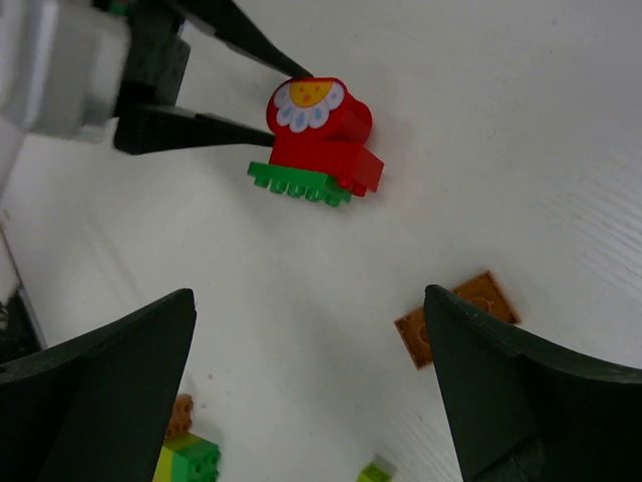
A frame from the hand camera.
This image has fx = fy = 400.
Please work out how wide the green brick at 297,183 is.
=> 17 millimeters
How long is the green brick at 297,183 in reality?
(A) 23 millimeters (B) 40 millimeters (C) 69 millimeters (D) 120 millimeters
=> C
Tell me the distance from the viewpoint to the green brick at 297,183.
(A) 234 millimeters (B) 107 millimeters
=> A
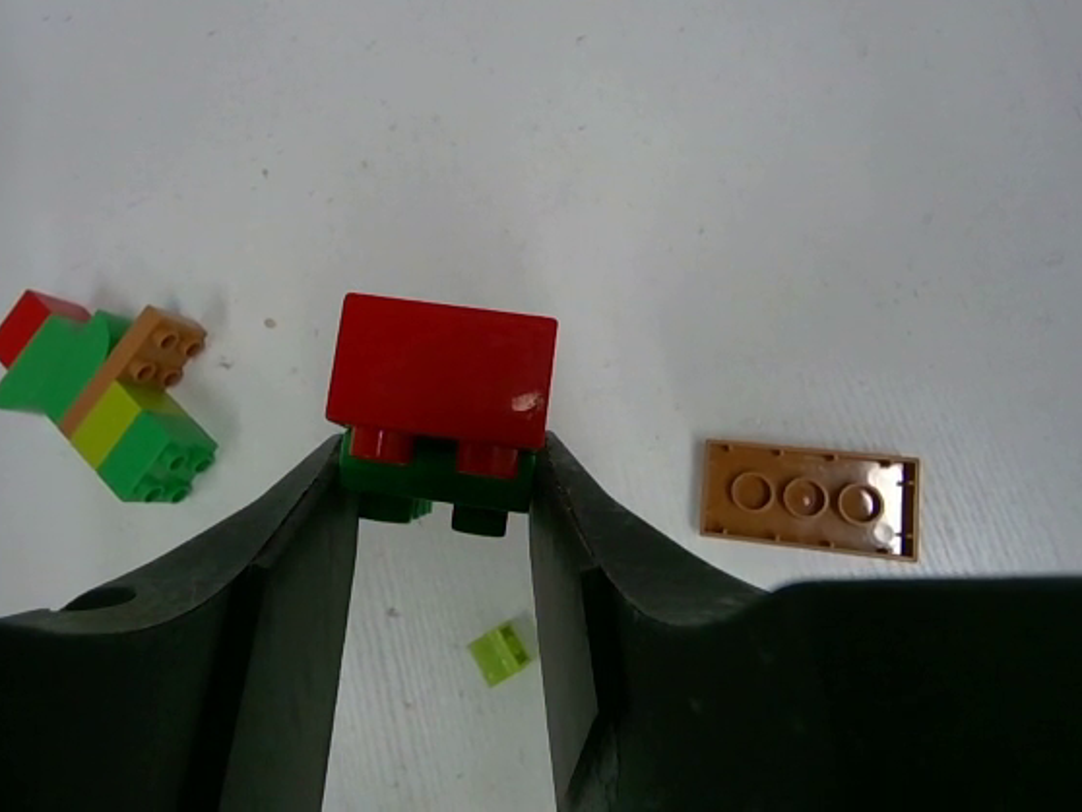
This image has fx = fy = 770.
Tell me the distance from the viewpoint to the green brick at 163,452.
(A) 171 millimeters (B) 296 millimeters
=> B
